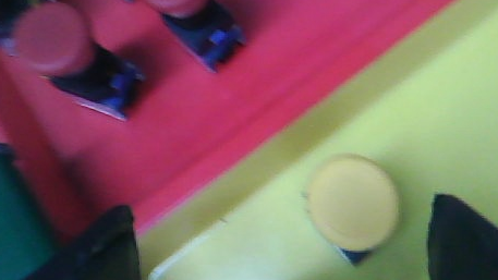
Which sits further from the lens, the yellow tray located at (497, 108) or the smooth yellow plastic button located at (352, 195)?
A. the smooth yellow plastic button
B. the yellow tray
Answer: B. the yellow tray
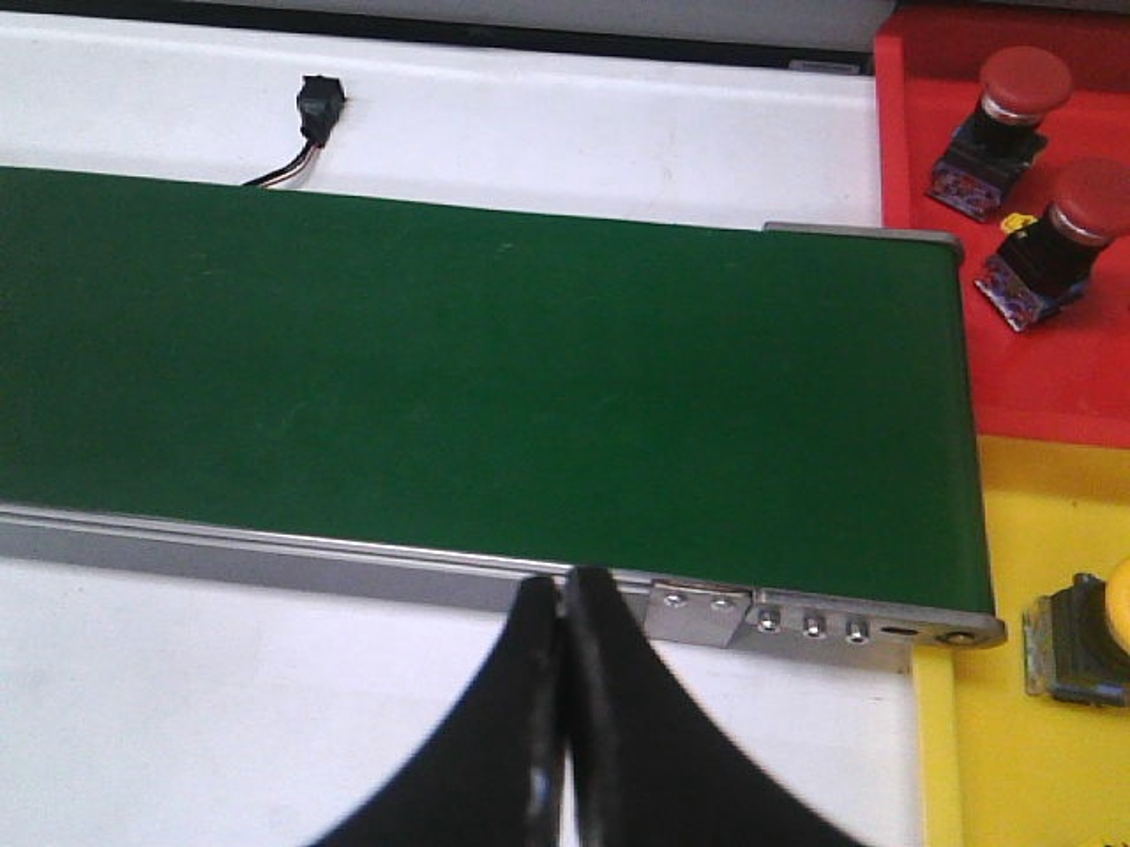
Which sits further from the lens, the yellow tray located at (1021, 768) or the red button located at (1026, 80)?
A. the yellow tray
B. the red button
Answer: B. the red button
